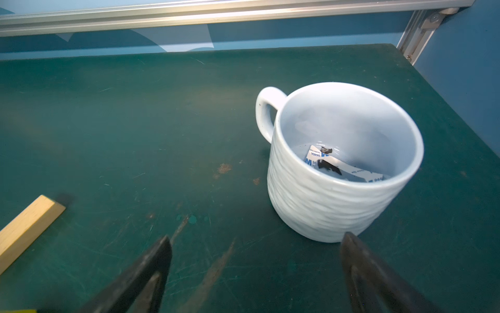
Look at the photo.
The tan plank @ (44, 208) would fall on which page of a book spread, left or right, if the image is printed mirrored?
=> right
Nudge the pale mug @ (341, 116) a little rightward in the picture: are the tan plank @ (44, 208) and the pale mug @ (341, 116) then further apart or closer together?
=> further apart
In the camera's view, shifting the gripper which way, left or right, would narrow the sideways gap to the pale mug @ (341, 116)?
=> right
